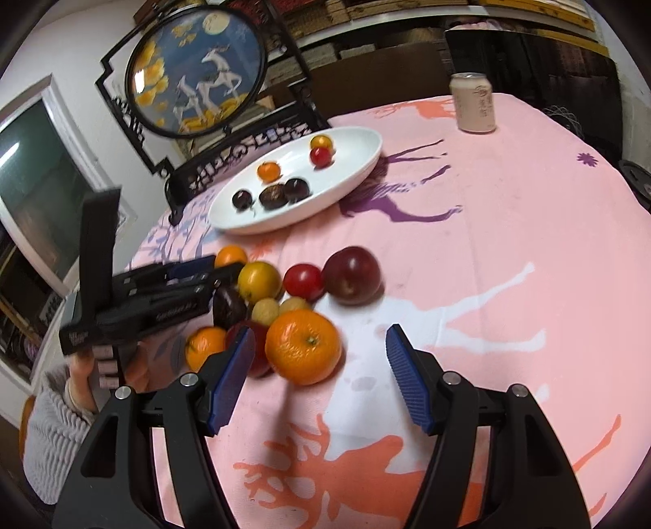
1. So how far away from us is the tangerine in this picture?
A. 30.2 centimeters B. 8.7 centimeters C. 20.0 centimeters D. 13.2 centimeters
D. 13.2 centimeters
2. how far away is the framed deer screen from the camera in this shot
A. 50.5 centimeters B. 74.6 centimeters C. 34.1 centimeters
C. 34.1 centimeters
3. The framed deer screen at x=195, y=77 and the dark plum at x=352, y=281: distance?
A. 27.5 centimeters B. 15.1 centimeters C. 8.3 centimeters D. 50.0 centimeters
D. 50.0 centimeters
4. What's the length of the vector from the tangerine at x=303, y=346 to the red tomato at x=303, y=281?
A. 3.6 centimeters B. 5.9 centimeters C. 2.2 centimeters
B. 5.9 centimeters
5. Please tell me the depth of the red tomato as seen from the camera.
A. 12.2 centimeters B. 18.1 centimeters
B. 18.1 centimeters
